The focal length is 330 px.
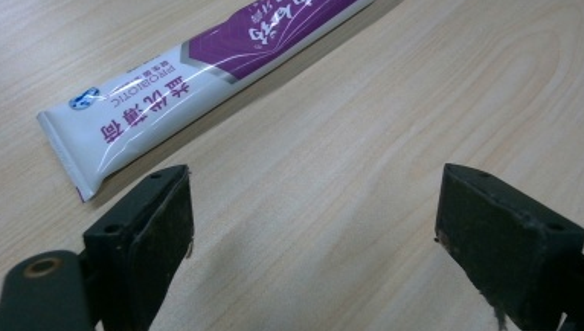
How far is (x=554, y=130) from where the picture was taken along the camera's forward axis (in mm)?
148

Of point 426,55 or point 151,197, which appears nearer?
point 151,197

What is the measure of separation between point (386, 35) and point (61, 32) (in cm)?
17.5

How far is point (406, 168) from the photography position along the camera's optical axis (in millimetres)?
138

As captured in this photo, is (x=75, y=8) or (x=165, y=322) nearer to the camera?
(x=165, y=322)

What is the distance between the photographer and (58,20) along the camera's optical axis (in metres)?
0.18

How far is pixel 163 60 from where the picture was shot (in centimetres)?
14.3

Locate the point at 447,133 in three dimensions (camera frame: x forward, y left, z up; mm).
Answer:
(147, -69, 14)

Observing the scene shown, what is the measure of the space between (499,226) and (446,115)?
0.303ft

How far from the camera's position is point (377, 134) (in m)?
0.15

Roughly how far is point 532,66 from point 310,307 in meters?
0.16

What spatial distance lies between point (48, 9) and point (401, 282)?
0.754ft

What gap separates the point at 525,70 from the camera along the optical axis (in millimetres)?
166

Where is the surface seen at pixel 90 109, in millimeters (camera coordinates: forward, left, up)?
(134, 83, 23)

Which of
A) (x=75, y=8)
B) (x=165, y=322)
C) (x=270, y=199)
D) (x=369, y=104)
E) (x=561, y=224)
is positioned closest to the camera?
(x=561, y=224)

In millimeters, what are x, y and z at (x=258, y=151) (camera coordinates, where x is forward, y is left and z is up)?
(141, 14, 6)

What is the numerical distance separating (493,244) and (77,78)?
0.18m

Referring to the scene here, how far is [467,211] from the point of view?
0.267 ft

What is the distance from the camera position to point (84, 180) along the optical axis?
129mm

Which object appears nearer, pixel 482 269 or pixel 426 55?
pixel 482 269

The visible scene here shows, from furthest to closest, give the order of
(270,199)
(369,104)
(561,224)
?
1. (369,104)
2. (270,199)
3. (561,224)

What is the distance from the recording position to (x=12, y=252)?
12.0cm

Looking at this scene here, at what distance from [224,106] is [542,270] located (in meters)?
0.13
